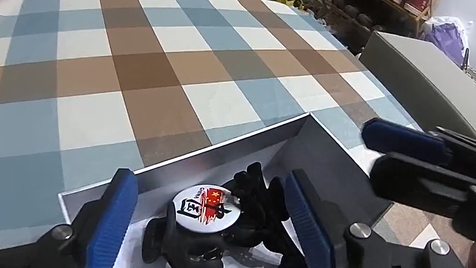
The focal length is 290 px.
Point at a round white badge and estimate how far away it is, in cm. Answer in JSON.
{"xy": [205, 209], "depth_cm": 16.5}
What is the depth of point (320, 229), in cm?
7.9
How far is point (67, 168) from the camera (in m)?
0.20
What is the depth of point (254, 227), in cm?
16.3
